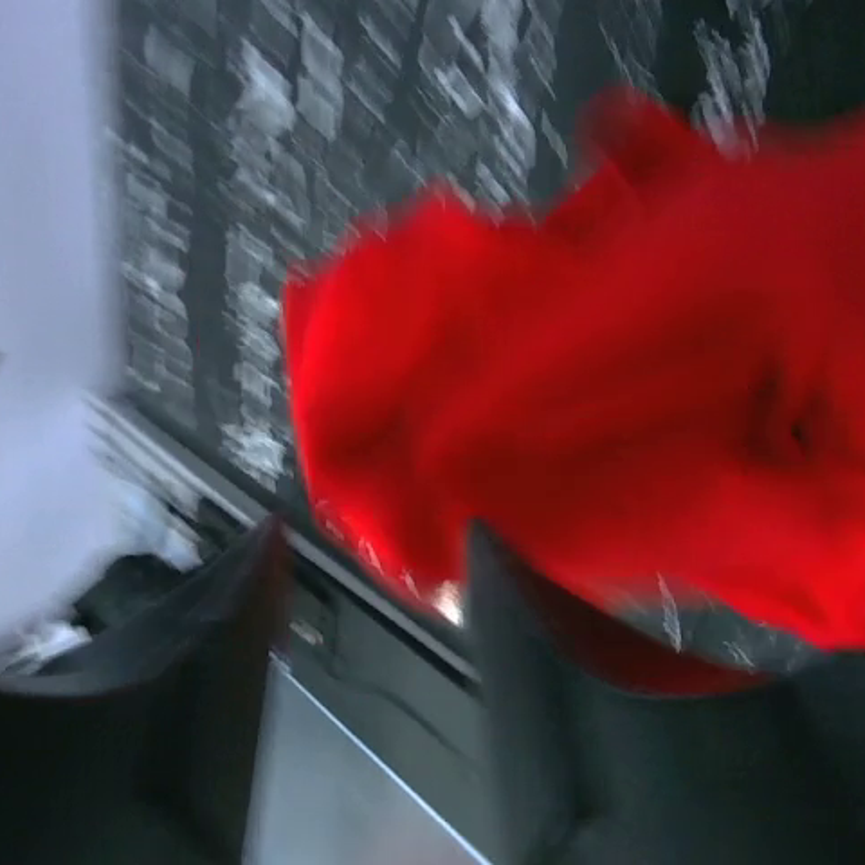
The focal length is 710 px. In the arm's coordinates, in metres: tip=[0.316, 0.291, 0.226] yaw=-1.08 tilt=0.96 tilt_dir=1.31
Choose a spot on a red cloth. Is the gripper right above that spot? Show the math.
Red cloth: pixel (680, 377)
Where the gripper would land: (661, 420)
Error right in the picture: about 0.003 m
Error up in the picture: about 0.014 m
Picture right, in the arm's axes = (cos(yaw), sin(yaw)) = (cos(-1.08), sin(-1.08)) = (0.471, -0.882)
Picture up, in the arm's axes = (-sin(yaw), cos(yaw)) = (0.882, 0.471)
Move = error right * picture right + error up * picture up = 0.003 * (0.471, -0.882) + 0.014 * (0.882, 0.471) = (0.014, 0.004) m
Goal = tip + move = (0.316, 0.291) + (0.014, 0.004) = (0.330, 0.295) m
Distance to move = sqrt(0.014^2 + 0.004^2) = 0.015 m
Lined up (within 0.02 m)? 0.015 < 0.02, so yes
